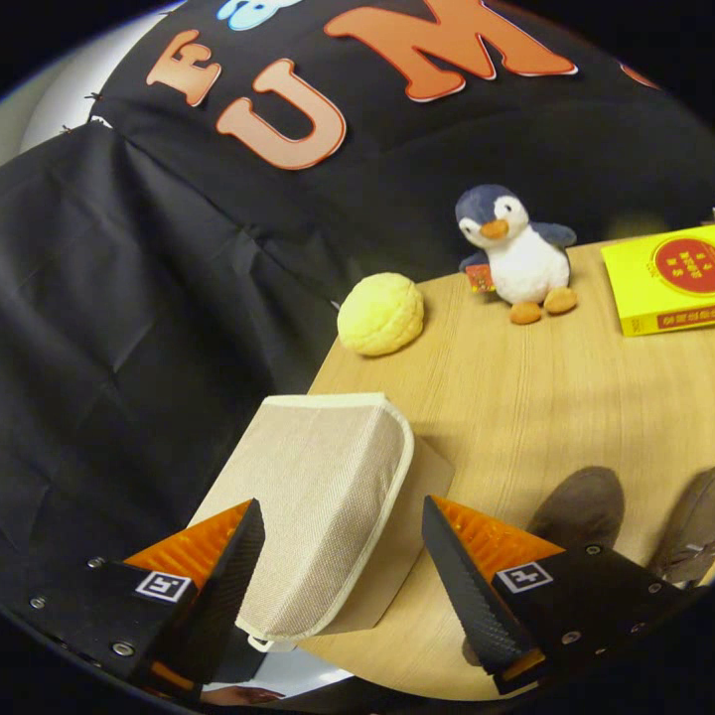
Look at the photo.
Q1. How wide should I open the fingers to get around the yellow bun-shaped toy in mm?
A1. Approximately 154 mm.

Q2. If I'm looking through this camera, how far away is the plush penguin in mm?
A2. Approximately 386 mm.

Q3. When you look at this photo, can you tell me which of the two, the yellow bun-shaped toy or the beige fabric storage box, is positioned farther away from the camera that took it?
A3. The yellow bun-shaped toy.

